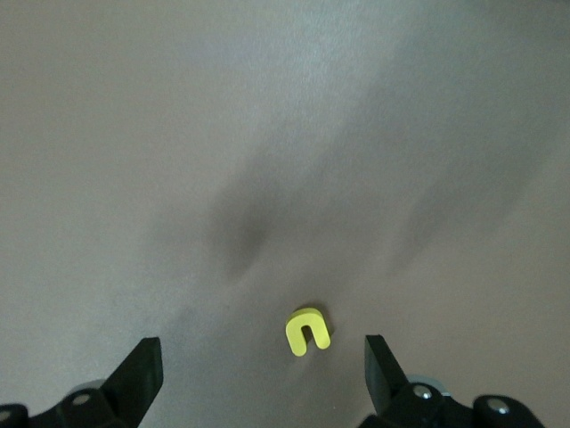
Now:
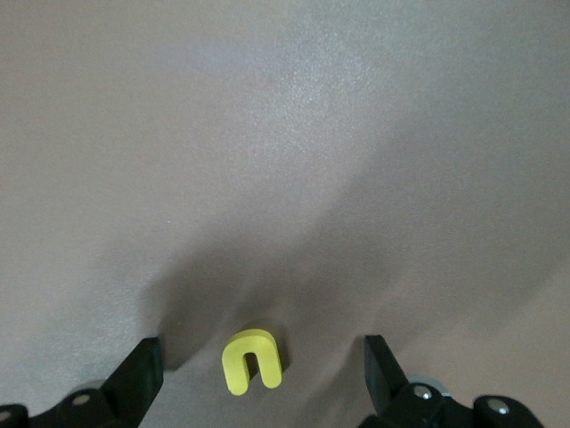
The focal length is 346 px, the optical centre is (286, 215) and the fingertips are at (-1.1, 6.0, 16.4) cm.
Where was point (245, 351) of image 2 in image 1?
[302, 324]
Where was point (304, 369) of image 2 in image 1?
[345, 333]
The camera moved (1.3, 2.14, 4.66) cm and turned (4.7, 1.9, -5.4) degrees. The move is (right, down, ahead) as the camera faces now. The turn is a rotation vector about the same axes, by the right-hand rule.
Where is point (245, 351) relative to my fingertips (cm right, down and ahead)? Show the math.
In image 1: (302, 324)
Lens distortion: small
Corrected for the turn = (302, 324) rotated by (-4.7, -1.9, 5.4) degrees = (279, 357)
Disparity in x = 279 − 245 = 34 px
Pixels from centre = 279 − 286 = -7 px
Depth = (focal length × move right − pixels from centre × move ahead) / disparity = (346 × 1.3 − (-7) × 4.66) / 34 = (449.8 − (-32.62)) / 34 = 482.42 / 34 = 14.2 cm
Right of the camera = (x − centre x) × depth / focal length = (245 − 286) × 14.2 / 346 = -1.7 cm
Down from the camera = (y − centre y) × depth / focal length = (351 − 215) × 14.2 / 346 = 5.6 cm
Offset = (right, down, depth) − fingertips = (-1.7, 5.6, 14.2) − (-1.1, 6.0, 16.4) = (-0.6, -0.4, -2.2) cm
Is that point where the fingertips would close? yes
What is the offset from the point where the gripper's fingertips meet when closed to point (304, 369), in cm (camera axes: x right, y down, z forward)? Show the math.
In image 1: (345, 333)
Lens distortion: small
Corrected for the turn = (345, 333) rotated by (-4.7, -1.9, 5.4) degrees = (322, 370)
Disparity in x = 322 − 304 = 18 px
Pixels from centre = 322 − 286 = 36 px
Depth = (focal length × move right − pixels from centre × move ahead) / disparity = (346 × 1.3 − 36 × 4.66) / 18 = (449.8 − 167.76) / 18 = 282.04 / 18 = 15.7 cm
Right of the camera = (x − centre x) × depth / focal length = (304 − 286) × 15.7 / 346 = 0.8 cm
Down from the camera = (y − centre y) × depth / focal length = (369 − 215) × 15.7 / 346 = 7.0 cm
Offset = (right, down, depth) − fingertips = (0.8, 7.0, 15.7) − (-1.1, 6.0, 16.4) = (1.9, 1.0, -0.7) cm
Is that point where the fingertips would close? maybe
